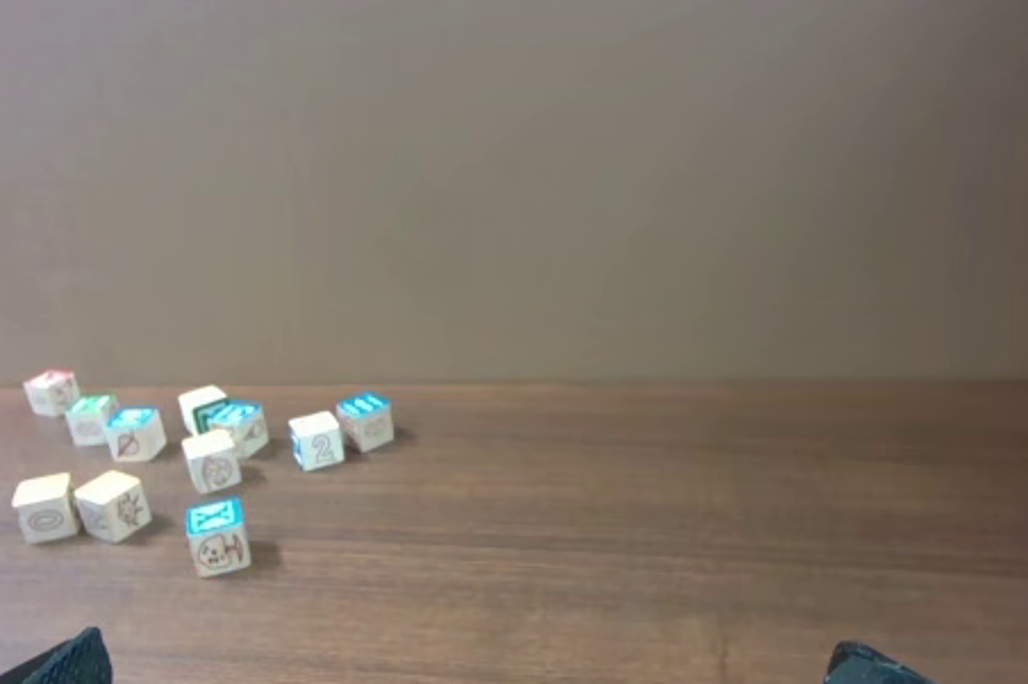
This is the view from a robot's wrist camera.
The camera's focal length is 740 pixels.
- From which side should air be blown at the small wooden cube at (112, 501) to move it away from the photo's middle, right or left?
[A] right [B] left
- [A]
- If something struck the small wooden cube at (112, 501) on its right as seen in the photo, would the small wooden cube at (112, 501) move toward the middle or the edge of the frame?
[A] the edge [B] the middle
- [A]
